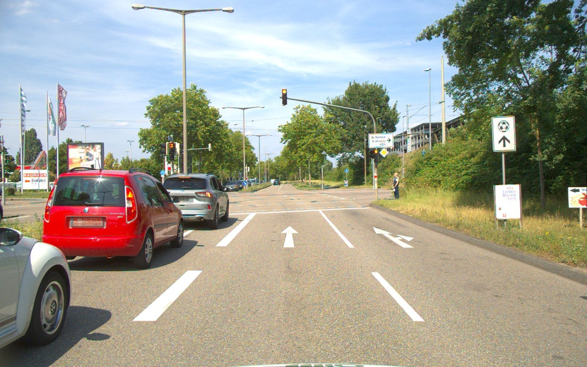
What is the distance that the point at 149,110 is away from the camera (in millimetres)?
64166

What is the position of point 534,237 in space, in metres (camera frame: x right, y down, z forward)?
(5.19, 1.19, 10.84)

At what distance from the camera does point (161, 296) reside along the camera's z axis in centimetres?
647

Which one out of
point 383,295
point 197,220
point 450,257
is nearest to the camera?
point 383,295

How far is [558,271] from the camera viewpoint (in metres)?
8.23

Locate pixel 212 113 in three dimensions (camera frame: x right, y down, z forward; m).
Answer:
(-11.62, -8.74, 66.97)

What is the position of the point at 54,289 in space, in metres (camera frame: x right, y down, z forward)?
(-2.33, 0.99, 4.72)

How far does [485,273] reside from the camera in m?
8.18

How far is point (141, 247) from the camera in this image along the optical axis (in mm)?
8077

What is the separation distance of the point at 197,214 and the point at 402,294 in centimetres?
878

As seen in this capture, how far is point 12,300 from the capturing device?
3.91 m

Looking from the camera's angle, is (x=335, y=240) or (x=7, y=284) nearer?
(x=7, y=284)

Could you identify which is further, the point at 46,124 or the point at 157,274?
the point at 46,124

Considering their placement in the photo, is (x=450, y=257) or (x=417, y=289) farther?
(x=450, y=257)

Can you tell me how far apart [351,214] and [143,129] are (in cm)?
5279

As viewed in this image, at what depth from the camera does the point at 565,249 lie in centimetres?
895

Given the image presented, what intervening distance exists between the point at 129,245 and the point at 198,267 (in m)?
1.28

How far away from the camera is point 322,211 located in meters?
23.3

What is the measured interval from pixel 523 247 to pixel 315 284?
16.7ft

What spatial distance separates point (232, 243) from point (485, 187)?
52.6 ft

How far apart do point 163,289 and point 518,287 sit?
16.4 feet

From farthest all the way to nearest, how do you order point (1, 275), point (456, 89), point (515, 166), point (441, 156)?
point (441, 156) > point (515, 166) > point (456, 89) > point (1, 275)

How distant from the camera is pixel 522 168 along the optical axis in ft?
75.5
